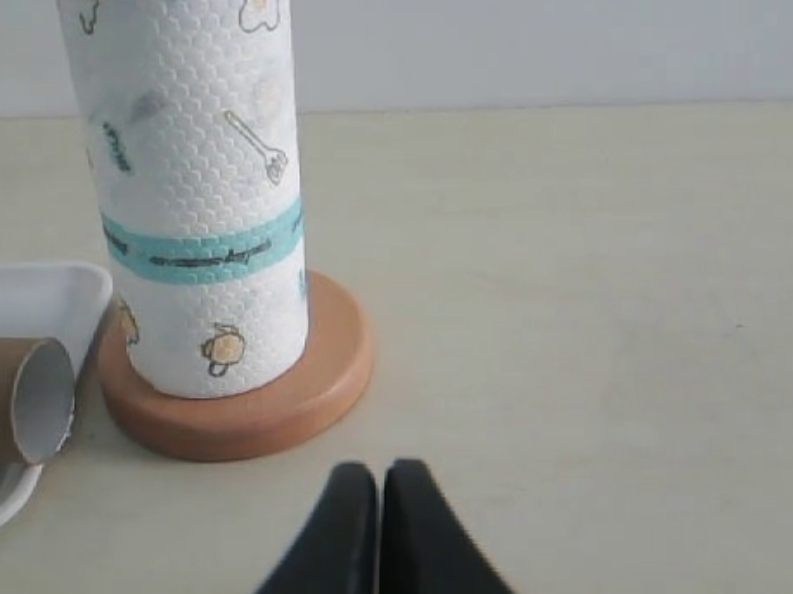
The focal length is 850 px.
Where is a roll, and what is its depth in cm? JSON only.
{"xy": [172, 2], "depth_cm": 26.2}
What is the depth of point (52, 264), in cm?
48.2
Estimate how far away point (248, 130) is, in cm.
29.7
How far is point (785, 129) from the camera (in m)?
0.627
